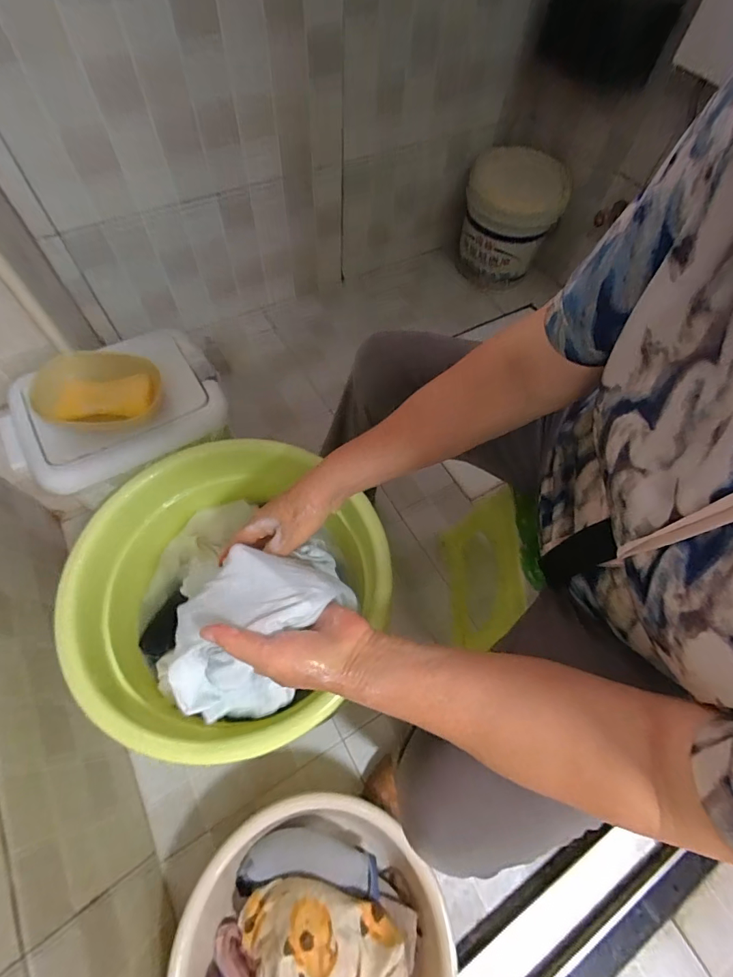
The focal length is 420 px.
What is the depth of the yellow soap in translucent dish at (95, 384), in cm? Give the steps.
Opposite edges: (30, 388), (162, 388)
Real size ≈ 16.5 cm
Size in pixels = 162 - 30 = 132 px
Depth = focal length * real size / size in pixels = 420 * 16.5 / 132 = 52.5 cm
